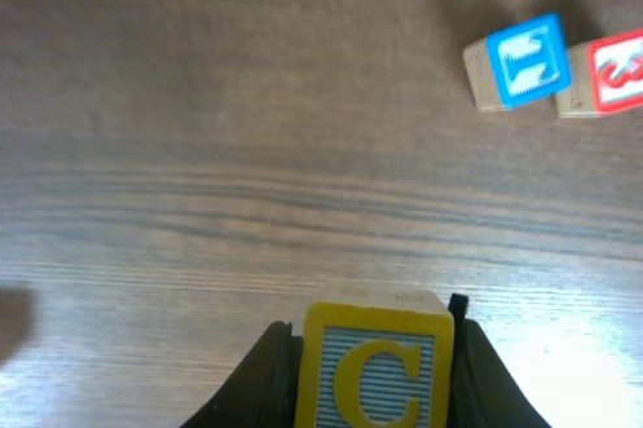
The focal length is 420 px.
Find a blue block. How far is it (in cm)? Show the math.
Pixel: (527, 48)
Endpoints: (493, 72), (566, 50)
Apparent size = sqrt((566 - 493)^2 + (72 - 50)^2) = 76 px
Real size: about 3.1 cm
Depth = focal length * real size / apparent size = 420 * 3.1 / 76 = 17.1 cm
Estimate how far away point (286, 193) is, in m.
0.205
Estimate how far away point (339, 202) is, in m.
0.207
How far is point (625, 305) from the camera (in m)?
0.227
